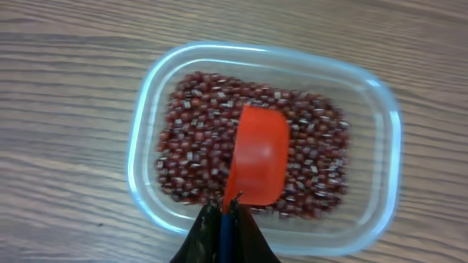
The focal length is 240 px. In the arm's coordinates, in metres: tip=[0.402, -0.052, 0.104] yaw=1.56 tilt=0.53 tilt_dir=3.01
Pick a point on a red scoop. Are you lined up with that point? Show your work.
Red scoop: at (256, 156)
Where the gripper would land: (225, 191)
Offset right in the picture ≈ 0.015 m
Offset up in the picture ≈ 0.024 m
Picture right, in the arm's axes = (cos(yaw), sin(yaw)) = (cos(1.56), sin(1.56)) = (0.011, 1.000)
Picture up, in the arm's axes = (-sin(yaw), cos(yaw)) = (-1.000, 0.011)
Move = offset right × picture right + offset up × picture up = 0.015 × (0.011, 1.000) + 0.024 × (-1.000, 0.011) = (-0.024, 0.015) m
New position = tip + move = (0.402, -0.052) + (-0.024, 0.015) = (0.378, -0.037) m
Length of the move = √((-0.024)² + 0.015²) = 0.028 m
Lined up (within 0.02 m)? 0.028 ≥ 0.02, so no
